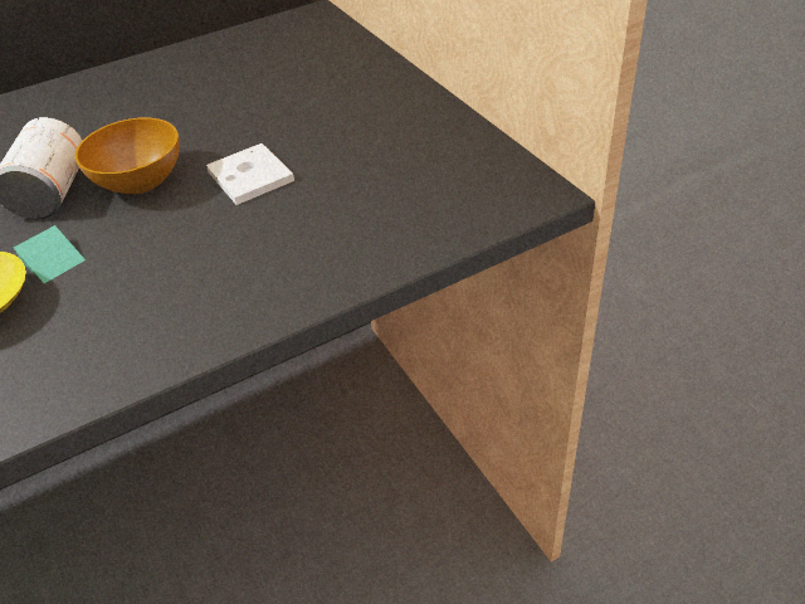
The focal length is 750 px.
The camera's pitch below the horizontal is 44 degrees.
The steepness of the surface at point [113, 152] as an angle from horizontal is 55 degrees.
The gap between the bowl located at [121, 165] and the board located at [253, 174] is 1.4 inches.
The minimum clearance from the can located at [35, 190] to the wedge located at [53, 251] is 1.6 inches.
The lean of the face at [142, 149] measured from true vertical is 40 degrees.
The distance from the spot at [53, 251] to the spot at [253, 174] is 9.3 inches.
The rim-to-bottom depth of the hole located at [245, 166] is 0.4 inches.
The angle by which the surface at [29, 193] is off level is 90 degrees.
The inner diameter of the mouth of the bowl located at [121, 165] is 4.5 inches.
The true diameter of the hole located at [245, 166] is 0.9 inches.
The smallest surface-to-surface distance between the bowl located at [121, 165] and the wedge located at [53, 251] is 2.7 inches.
